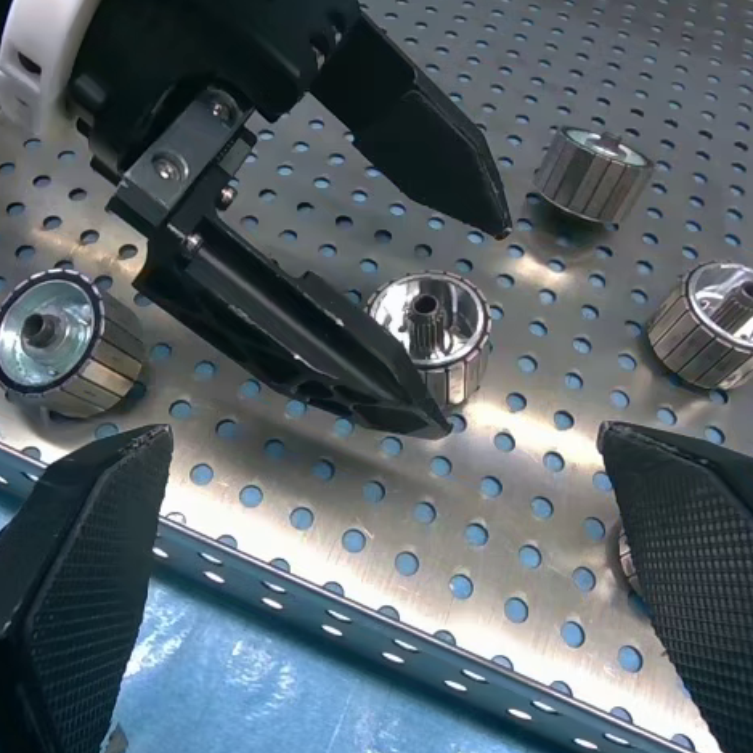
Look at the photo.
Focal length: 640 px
In reality, the flanged metal roller at (68,352) is 4.2cm wide.
Seen from the camera, the ribbed roller at (591,175) lies at a depth of 22.9cm.
The estimated width of the ribbed roller at (591,175) is 3.6cm.
The flanged metal roller at (68,352) is at a depth of 17.1cm.
